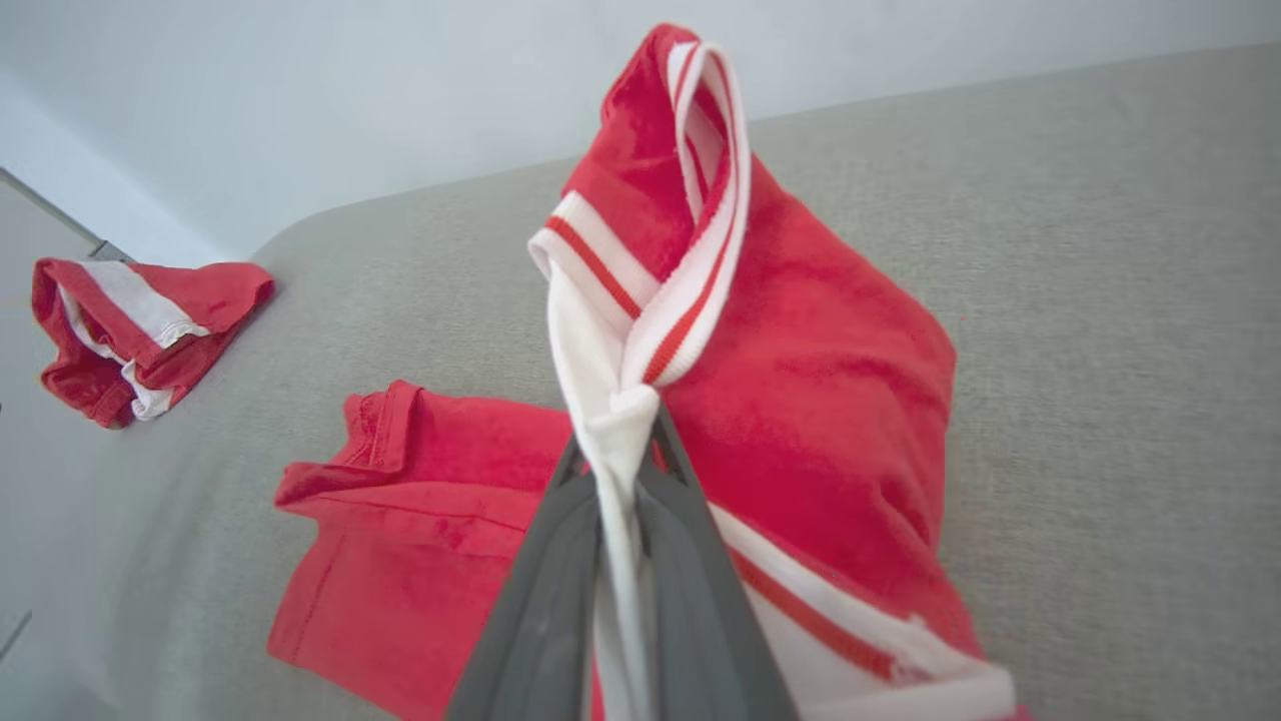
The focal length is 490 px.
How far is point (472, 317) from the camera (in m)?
0.318
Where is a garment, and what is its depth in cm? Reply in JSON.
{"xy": [140, 321], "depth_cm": 38.7}
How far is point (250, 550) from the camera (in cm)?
28.6
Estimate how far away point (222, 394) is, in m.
0.391
